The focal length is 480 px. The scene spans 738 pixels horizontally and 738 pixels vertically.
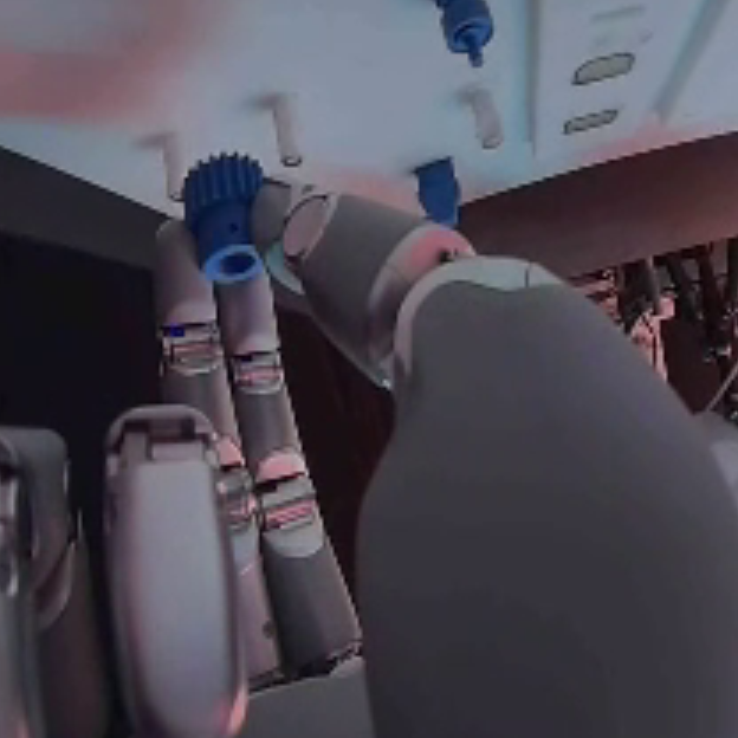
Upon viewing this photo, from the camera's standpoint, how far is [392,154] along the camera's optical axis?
0.208 metres

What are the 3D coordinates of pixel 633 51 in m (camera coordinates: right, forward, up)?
(0.093, 0.141, 0.091)

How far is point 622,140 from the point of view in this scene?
0.691 feet

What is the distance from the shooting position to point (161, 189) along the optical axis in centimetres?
18.2

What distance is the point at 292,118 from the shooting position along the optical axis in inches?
6.14

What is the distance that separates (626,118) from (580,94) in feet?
0.138

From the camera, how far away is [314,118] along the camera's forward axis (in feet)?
0.552

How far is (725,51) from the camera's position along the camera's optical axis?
0.139m

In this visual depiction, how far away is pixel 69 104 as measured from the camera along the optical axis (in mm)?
120

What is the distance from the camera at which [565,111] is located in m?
0.177

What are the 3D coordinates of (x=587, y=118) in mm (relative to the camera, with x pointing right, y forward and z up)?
(94, 184, 87)

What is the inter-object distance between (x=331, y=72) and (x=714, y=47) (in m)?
0.142

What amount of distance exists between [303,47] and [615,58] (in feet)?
0.355

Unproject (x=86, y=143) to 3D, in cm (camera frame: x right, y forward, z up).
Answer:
(-9.5, 13.9, 6.2)

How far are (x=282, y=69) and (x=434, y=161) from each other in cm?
10.1

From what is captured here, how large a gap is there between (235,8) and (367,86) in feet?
0.190

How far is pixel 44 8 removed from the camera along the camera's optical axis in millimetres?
87

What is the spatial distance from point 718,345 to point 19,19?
882mm
